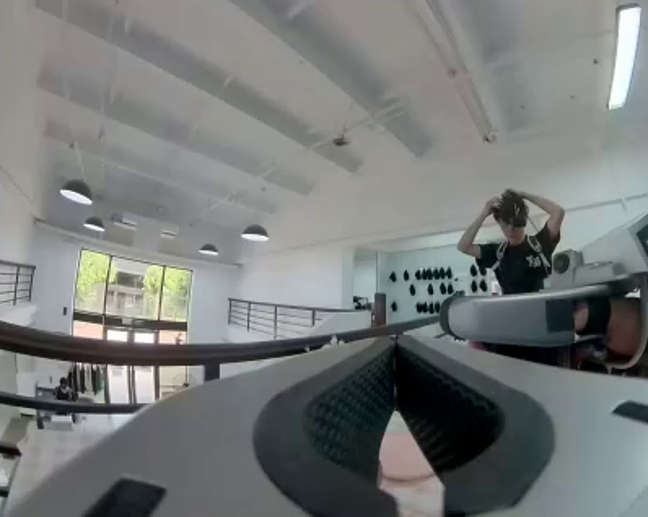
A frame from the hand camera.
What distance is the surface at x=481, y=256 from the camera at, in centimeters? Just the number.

140.6

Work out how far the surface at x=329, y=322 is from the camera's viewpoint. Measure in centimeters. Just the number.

345.1

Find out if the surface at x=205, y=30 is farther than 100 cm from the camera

Yes

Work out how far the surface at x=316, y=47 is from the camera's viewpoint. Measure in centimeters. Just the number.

205.9

